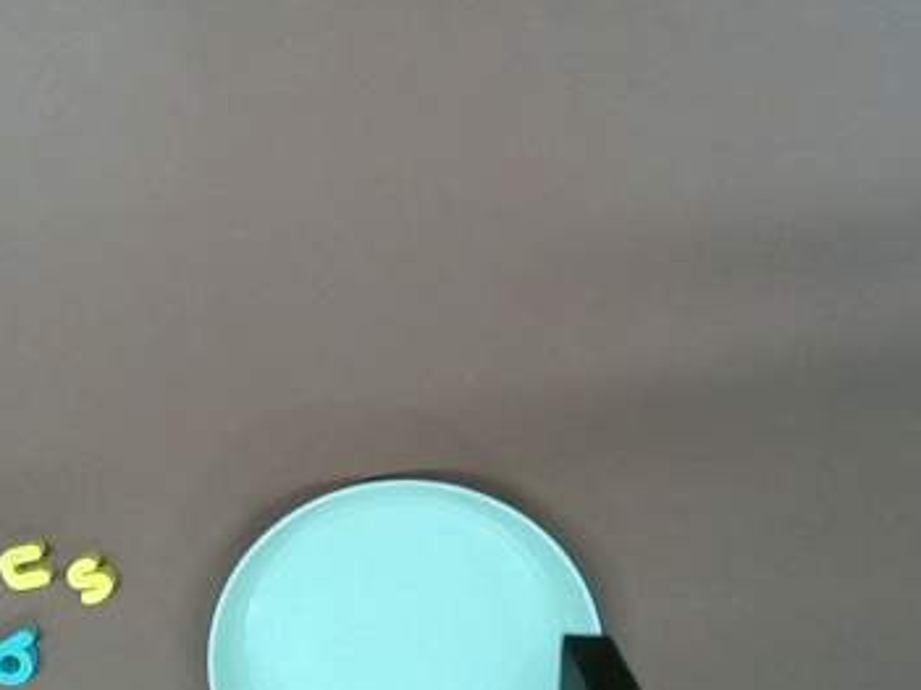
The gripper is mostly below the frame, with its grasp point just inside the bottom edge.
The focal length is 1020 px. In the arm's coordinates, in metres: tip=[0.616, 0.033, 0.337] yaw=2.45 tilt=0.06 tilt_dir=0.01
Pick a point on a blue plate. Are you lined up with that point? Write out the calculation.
Blue plate: at (389, 625)
Spot straight below the gripper: (340, 304)
Error right in the image: about 0.025 m
Error up in the image: about -0.169 m
Image right, in the arm's axes = (cos(yaw), sin(yaw)) = (cos(2.45), sin(2.45)) = (-0.770, 0.638)
Image up, in the arm's axes = (-sin(yaw), cos(yaw)) = (-0.638, -0.770)
Move = error right * image right + error up * image up = 0.025 * (-0.770, 0.638) + (-0.169) * (-0.638, -0.770) = (0.089, 0.146) m
New position = tip + move = (0.616, 0.033) + (0.089, 0.146) = (0.705, 0.179) m
Length of the move = sqrt(0.089^2 + 0.146^2) = 0.171 m
Lined up (within 0.02 m)? 0.171 >= 0.02, so no
